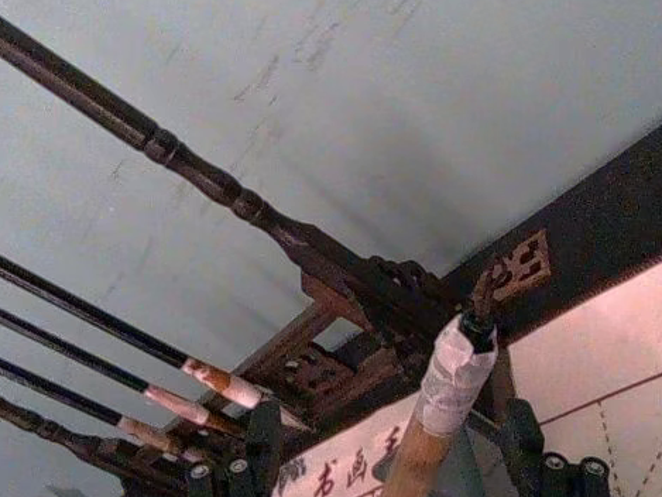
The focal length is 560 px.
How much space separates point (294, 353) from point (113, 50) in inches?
7.84

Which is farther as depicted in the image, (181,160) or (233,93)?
(233,93)

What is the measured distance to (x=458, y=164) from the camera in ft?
1.11

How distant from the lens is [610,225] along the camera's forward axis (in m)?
0.28

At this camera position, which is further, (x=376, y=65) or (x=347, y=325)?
(x=347, y=325)

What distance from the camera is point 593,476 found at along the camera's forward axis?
0.13 m

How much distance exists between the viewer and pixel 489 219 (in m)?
0.36

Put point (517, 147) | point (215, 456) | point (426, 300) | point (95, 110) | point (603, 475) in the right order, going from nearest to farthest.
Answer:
1. point (603, 475)
2. point (95, 110)
3. point (426, 300)
4. point (517, 147)
5. point (215, 456)

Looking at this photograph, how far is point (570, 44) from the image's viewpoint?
27.8 cm

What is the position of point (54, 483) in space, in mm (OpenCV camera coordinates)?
(-382, 326, 793)

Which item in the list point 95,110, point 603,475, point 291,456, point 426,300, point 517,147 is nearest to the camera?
point 603,475

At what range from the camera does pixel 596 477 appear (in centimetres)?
12.9

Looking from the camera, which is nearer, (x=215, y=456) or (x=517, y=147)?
(x=517, y=147)

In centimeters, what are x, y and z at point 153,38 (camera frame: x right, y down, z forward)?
(-9.8, -11.7, 31.3)

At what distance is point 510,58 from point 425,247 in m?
0.14

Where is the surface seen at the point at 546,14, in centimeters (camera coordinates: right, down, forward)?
(10.8, -11.7, 27.0)

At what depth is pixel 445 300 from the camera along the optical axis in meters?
0.29

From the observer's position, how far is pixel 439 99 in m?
0.31

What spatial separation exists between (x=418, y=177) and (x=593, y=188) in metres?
0.10

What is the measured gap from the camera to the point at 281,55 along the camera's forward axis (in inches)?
12.11

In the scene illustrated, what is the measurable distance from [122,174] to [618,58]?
31.4 centimetres

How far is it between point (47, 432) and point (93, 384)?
0.22m

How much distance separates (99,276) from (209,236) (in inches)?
4.54
